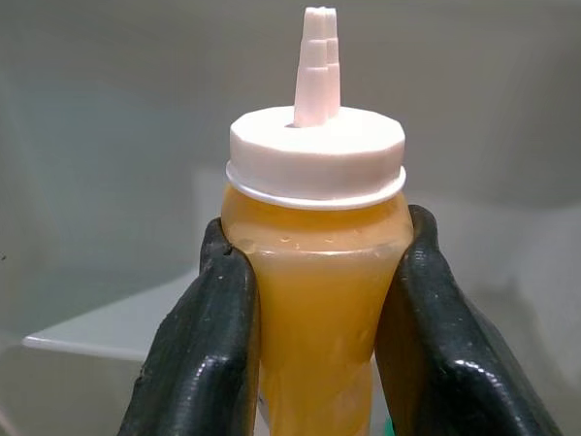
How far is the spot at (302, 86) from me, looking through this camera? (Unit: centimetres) 7
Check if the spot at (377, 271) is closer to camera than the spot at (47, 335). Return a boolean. True
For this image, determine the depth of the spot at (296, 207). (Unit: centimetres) 7
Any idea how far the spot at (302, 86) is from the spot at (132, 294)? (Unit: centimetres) 21
